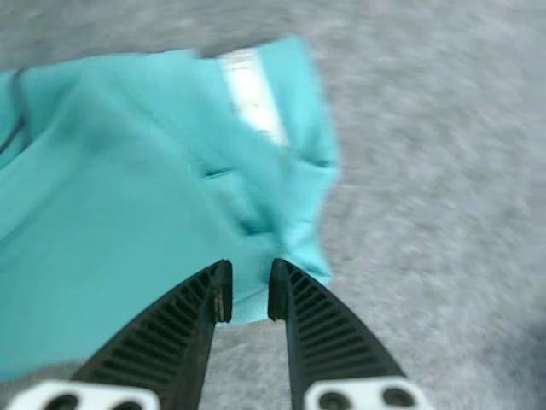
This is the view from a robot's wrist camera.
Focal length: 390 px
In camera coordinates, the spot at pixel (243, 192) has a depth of one hundred thirty-nine millimetres.
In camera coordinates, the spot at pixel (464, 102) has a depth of one hundred fifty-five millimetres.
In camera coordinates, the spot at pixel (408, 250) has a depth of one hundred fifty-eight millimetres.
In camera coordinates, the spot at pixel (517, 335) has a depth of one hundred fifty-five millimetres.
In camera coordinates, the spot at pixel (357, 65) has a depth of one hundred fifty-eight millimetres.
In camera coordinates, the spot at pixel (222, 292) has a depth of one hundred twelve millimetres.
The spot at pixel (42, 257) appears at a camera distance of one hundred fifty-two millimetres.
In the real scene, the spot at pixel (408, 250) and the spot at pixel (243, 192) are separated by seventy-two millimetres, point to point.
